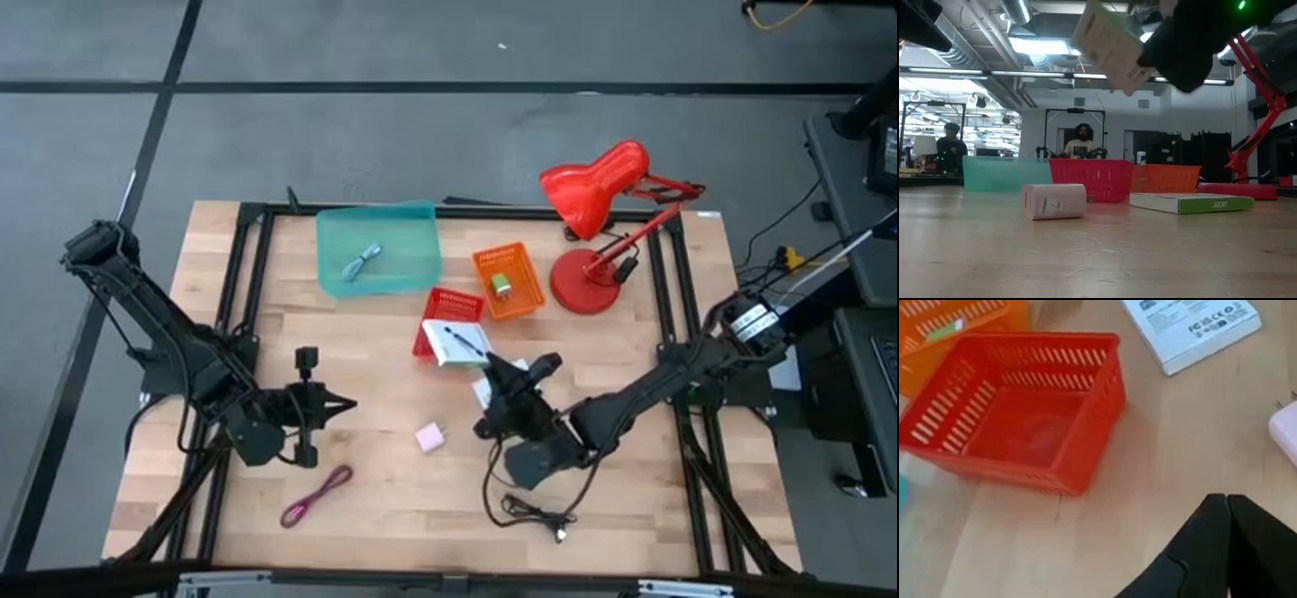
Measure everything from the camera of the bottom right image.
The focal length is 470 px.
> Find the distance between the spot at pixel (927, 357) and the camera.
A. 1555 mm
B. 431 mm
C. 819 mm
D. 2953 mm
B
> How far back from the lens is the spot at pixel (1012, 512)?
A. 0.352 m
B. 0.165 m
A
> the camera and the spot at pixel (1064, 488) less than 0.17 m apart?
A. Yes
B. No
B
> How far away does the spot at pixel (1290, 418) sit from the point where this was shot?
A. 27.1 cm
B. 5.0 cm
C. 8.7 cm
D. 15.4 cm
A
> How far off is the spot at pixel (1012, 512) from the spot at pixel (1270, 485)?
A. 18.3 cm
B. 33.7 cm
A
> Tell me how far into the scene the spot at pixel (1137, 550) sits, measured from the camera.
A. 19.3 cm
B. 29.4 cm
B
